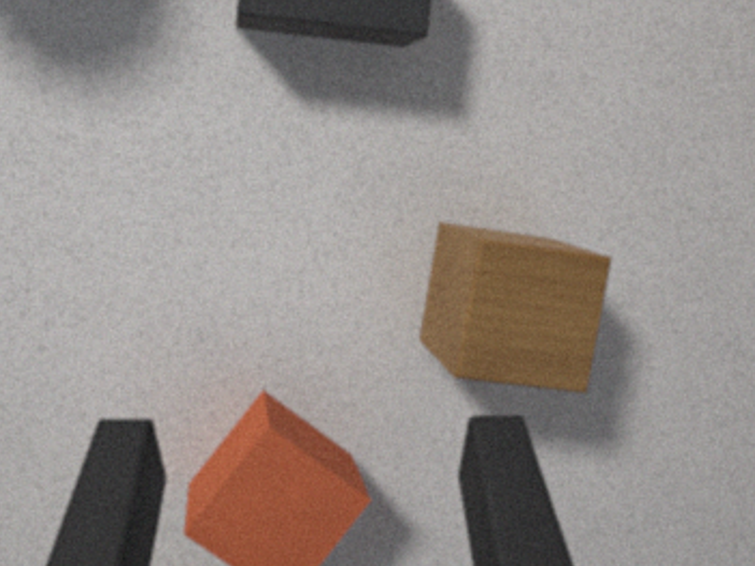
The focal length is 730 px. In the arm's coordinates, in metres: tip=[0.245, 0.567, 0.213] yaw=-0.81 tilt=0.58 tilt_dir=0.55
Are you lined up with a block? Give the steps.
Block: pixel (274, 498)
Where the gripper would land: (255, 249)
Gap right in the picture: about 0.004 m
Gap up in the picture: about -0.087 m
Picture right, in the arm's axes = (cos(yaw), sin(yaw)) = (cos(-0.81), sin(-0.81)) = (0.689, -0.724)
Picture up, in the arm's axes = (-sin(yaw), cos(yaw)) = (0.724, 0.689)
Move = gap right * picture right + gap up * picture up = 0.004 * (0.689, -0.724) + (-0.087) * (0.724, 0.689) = (-0.060, -0.063) m
Goal = tip + move = (0.245, 0.567) + (-0.060, -0.063) = (0.185, 0.504) m
Length of the move = sqrt((-0.060)^2 + (-0.063)^2) = 0.087 m
Lined up (within 0.02 m)? 0.087 >= 0.02, so no
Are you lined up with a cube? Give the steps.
Cube: pixel (515, 308)
Where the gripper would land: (255, 249)
Gap right in the picture: about 0.092 m
Gap up in the picture: about -0.015 m
Picture right, in the arm's axes = (cos(yaw), sin(yaw)) = (cos(-0.81), sin(-0.81)) = (0.689, -0.724)
Picture up, in the arm's axes = (-sin(yaw), cos(yaw)) = (0.724, 0.689)
Move = gap right * picture right + gap up * picture up = 0.092 * (0.689, -0.724) + (-0.015) * (0.724, 0.689) = (0.053, -0.077) m
Goal = tip + move = (0.245, 0.567) + (0.053, -0.077) = (0.298, 0.490) m
Length of the move = sqrt(0.053^2 + (-0.077)^2) = 0.093 m
Lined up (within 0.02 m)? 0.093 >= 0.02, so no
